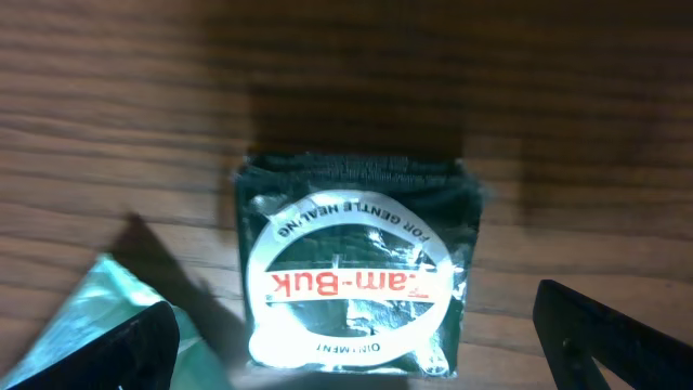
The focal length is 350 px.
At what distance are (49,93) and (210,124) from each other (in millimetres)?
51

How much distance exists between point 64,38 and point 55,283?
8.7cm

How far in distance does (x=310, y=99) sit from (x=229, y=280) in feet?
0.232

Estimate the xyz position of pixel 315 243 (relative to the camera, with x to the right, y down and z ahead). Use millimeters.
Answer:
(-7, 13, 94)

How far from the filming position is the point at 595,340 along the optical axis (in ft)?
0.222

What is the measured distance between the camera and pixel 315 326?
101 mm

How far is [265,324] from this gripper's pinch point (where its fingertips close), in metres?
0.023

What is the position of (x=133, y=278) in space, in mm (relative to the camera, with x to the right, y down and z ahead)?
(-69, 28, 115)

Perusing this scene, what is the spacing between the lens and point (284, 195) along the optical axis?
0.091 meters

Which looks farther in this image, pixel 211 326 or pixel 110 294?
pixel 211 326

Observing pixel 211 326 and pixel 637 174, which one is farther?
pixel 211 326

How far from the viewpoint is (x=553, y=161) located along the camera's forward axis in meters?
0.109

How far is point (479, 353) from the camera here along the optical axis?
133 millimetres

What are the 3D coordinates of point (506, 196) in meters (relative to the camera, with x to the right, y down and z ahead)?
(0.053, 0.001, 0.113)

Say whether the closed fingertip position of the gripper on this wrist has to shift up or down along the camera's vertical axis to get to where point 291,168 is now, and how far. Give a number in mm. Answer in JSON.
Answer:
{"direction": "up", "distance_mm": 41}

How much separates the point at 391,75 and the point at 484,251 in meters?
0.066

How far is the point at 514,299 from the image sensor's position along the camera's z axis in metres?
0.125

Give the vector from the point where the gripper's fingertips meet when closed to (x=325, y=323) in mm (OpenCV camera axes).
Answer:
(-5, 2, 6)

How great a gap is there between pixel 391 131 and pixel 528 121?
0.136ft

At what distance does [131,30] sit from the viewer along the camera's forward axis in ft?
0.332

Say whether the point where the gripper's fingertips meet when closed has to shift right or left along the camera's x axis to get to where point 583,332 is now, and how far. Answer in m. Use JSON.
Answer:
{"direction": "right", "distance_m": 0.049}

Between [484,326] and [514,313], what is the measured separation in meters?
0.012

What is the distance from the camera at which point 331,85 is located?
10.4 centimetres

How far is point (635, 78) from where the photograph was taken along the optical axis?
10.1cm

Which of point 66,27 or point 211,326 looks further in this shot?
point 211,326
